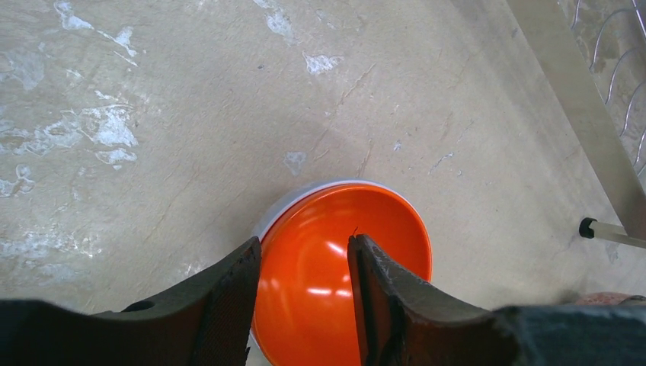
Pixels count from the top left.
Question: distance from camera to pixel column 73, row 110? Reply in plain English.
Answer: From the viewpoint of this photo, pixel column 73, row 110 is 179 millimeters away.

Question: Pixel column 553, row 265 or pixel column 381, row 59: which one is nearer the camera? Reply in plain English.
Answer: In this photo, of pixel column 553, row 265 and pixel column 381, row 59, the one closer to the camera is pixel column 381, row 59.

Question: how far away is pixel column 571, row 162 from the camera in this shot
Reply in plain English.
Answer: In this image, the depth of pixel column 571, row 162 is roughly 344 millimeters.

Question: Depth ordering question: pixel column 454, row 111 in front of pixel column 72, row 30 relative to the camera?
Answer: No

Question: Please tell me the depth of pixel column 274, row 103 as seen from the camera. Reply in plain English.
Answer: Relative to the camera, pixel column 274, row 103 sits at a depth of 220 millimeters.

